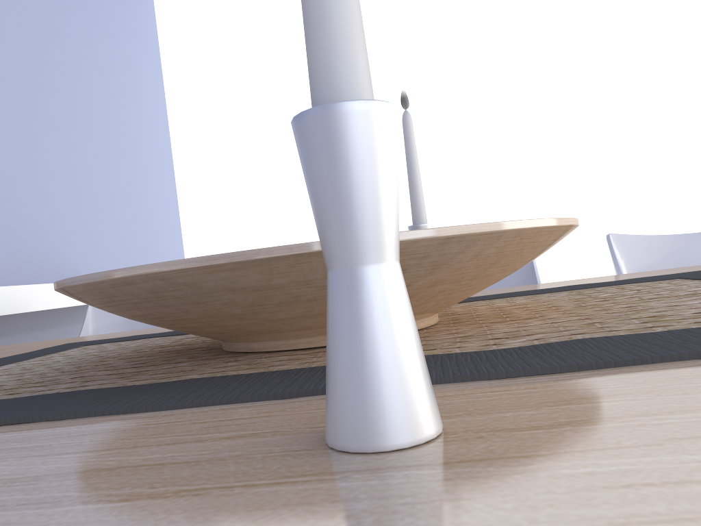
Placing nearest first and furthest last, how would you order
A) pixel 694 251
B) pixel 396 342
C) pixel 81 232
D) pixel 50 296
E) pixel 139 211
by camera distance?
pixel 396 342 → pixel 694 251 → pixel 50 296 → pixel 81 232 → pixel 139 211

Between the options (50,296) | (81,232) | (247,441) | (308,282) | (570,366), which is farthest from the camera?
(81,232)

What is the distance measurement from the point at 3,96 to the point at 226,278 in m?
2.08

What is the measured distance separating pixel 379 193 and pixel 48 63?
2.53m

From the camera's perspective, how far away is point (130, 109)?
2.93 m

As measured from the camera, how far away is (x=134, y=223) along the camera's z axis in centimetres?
284

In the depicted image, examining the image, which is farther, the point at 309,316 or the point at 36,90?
the point at 36,90

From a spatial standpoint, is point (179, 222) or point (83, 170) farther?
point (179, 222)

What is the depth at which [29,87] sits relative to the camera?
2.20 metres

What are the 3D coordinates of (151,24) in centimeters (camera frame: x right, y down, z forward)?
(-108, -129, 329)

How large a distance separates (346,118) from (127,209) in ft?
9.12

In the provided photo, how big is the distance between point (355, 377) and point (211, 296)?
0.73ft

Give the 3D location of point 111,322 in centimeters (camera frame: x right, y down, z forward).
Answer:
(-57, 14, 145)

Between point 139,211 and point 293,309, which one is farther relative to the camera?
point 139,211

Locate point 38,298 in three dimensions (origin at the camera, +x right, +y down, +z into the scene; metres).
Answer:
(-0.72, 0.08, 1.41)

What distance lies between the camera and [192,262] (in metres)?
0.38

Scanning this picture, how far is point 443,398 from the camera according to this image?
280 mm

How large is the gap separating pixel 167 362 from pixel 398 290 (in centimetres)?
38

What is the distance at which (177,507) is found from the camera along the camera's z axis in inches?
7.2

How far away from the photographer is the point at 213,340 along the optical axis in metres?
0.73

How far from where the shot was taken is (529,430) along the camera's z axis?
0.22m

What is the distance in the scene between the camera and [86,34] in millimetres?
2628

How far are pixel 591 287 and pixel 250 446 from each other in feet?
2.16
